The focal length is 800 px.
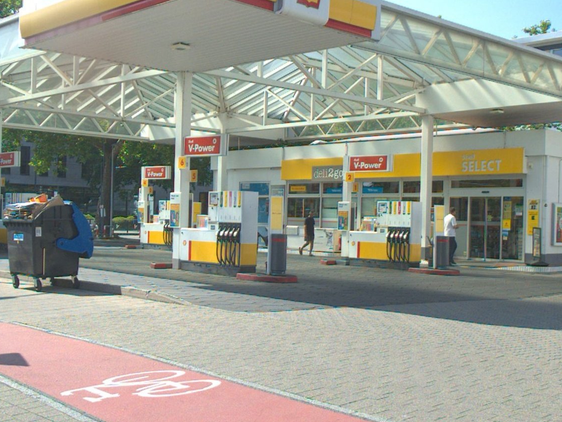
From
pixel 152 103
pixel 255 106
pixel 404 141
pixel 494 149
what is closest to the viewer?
pixel 494 149

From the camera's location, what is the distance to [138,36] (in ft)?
55.7

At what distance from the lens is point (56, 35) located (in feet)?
55.6

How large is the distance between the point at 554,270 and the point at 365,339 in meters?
17.5

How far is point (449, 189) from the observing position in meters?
29.2

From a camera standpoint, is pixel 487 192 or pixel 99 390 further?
pixel 487 192

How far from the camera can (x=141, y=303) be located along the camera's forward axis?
12176mm

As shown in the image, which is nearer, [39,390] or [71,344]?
[39,390]

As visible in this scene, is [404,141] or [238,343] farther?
[404,141]

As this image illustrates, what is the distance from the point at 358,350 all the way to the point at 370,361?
0.62 m

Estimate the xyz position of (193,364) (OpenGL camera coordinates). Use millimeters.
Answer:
(-851, -1417, -7740)

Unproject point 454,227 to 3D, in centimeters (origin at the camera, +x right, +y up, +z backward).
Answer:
(578, -55, -2740)

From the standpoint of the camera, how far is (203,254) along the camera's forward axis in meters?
20.0

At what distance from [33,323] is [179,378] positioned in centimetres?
376

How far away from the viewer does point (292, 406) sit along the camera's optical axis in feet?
20.2

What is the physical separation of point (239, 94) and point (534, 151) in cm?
1300

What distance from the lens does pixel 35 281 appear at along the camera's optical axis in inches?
536

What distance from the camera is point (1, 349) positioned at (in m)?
8.37

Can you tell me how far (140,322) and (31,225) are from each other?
14.5 ft

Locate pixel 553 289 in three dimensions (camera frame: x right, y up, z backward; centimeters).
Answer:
(624, -171, -1891)

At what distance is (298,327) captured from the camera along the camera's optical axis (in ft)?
32.8

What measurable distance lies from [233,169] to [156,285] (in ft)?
71.9

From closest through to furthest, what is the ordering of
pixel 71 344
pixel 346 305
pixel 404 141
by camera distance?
1. pixel 71 344
2. pixel 346 305
3. pixel 404 141
